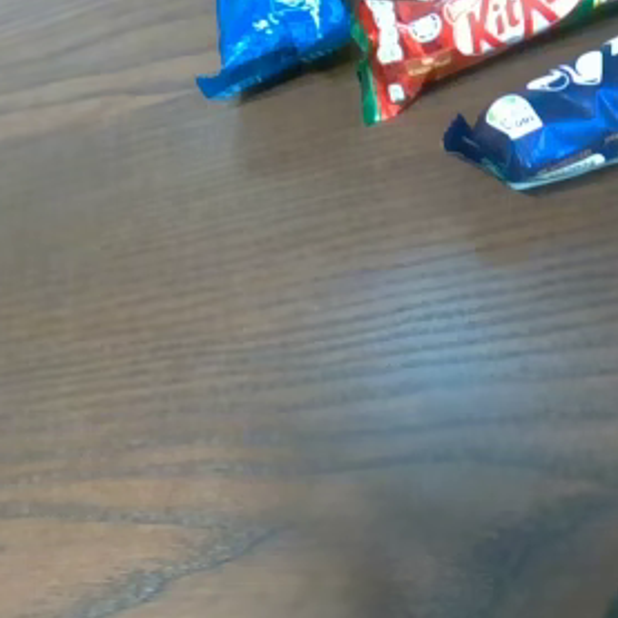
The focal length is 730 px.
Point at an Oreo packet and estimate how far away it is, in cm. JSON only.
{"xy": [284, 27], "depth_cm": 24.1}
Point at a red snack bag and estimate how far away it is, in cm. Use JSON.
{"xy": [425, 36], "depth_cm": 22.4}
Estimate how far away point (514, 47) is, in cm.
24.0
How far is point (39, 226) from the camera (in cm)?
27.5
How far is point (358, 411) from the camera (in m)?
0.199
